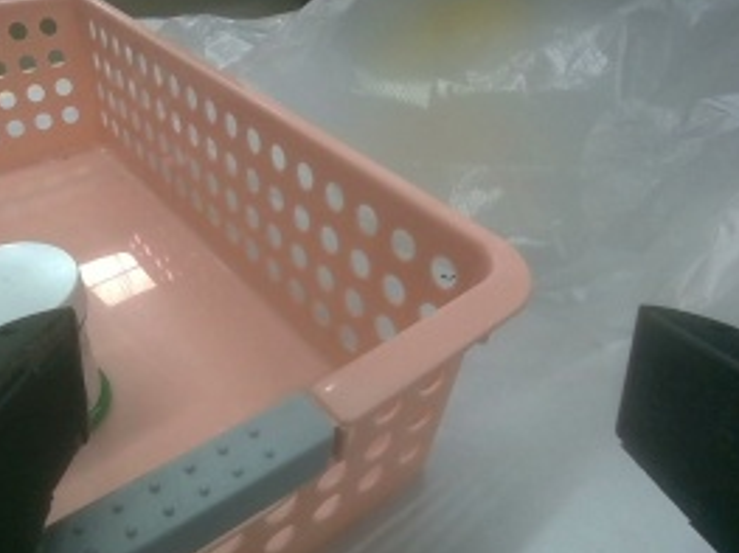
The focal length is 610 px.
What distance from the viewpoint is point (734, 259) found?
29.0 cm

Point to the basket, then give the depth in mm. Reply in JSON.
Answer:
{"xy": [372, 259], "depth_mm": 182}

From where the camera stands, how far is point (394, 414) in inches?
5.77

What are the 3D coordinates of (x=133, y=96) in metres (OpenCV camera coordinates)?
(-0.112, -0.086, 0.279)

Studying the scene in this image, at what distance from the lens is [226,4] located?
5.631 feet

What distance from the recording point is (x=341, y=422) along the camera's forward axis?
0.347ft

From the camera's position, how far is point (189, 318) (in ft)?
0.762

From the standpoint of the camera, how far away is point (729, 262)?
0.289 metres

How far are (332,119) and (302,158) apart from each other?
18.6 cm

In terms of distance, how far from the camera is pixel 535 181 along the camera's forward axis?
1.074 ft

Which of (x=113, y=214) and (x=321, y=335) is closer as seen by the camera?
(x=321, y=335)

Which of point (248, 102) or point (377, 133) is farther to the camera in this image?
point (377, 133)

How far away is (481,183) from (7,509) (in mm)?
290

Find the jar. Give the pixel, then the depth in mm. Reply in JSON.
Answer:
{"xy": [4, 296], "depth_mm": 156}

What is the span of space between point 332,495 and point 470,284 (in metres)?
0.063

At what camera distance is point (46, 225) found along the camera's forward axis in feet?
0.886

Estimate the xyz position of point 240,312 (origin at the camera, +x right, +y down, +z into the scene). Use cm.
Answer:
(-5.2, 1.4, 23.7)

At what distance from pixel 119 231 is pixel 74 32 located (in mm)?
115

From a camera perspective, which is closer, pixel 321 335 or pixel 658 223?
pixel 321 335
